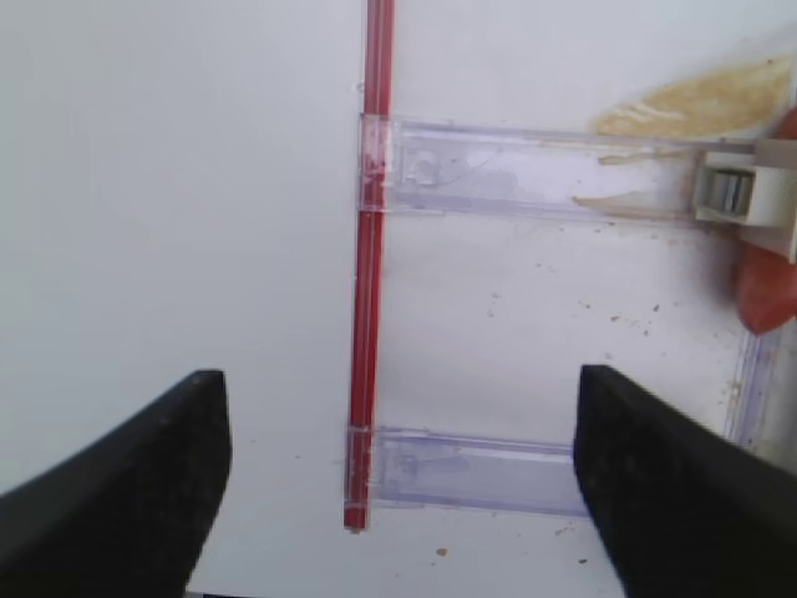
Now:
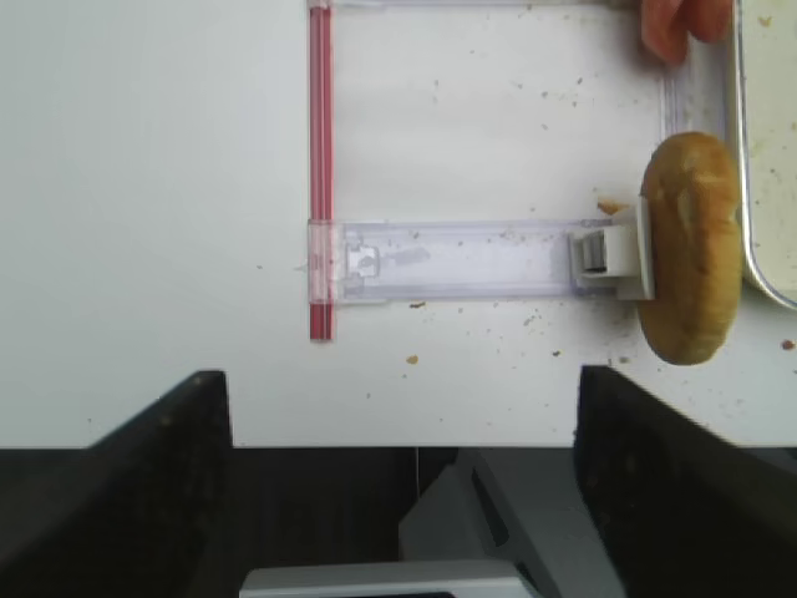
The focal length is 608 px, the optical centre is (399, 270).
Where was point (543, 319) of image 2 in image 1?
[576, 531]
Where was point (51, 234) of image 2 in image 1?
[95, 411]
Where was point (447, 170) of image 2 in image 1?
[496, 386]
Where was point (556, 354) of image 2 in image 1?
[584, 561]
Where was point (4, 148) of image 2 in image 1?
[39, 326]
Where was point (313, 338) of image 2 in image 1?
[345, 525]
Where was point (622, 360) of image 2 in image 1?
hidden
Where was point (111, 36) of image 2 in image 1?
[141, 218]
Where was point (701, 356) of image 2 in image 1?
out of view
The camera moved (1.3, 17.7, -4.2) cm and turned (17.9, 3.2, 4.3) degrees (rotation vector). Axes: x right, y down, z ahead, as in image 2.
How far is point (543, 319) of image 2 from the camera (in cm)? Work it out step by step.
Match in image 1: (576, 531)
Lens distortion: small
With the camera's turn undone = (576, 531) rotated by (-17.9, -3.2, -4.3) degrees = (603, 776)
Parallax in y = 776 - 319 = 457 px
Pixels from centre = 776 - 270 = 506 px
Depth = (focal length × move down - pixels from centre × move ahead) / parallax = (608 × 17.7 - 506 × (-4.2)) / 457 = (10761.6 - (-2125.2)) / 457 = 12886.8 / 457 = 28.2 cm
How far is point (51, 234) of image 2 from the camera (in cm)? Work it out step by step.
Match in image 1: (95, 411)
Lens distortion: small
With the camera's turn undone = (95, 411) rotated by (-17.9, -3.2, -4.3) degrees = (24, 674)
Parallax in y = 674 - 234 = 440 px
Pixels from centre = 674 - 270 = 404 px
Depth = (focal length × move down - pixels from centre × move ahead) / parallax = (608 × 17.7 - 404 × (-4.2)) / 440 = (10761.6 - (-1696.8)) / 440 = 12458.4 / 440 = 28.3 cm
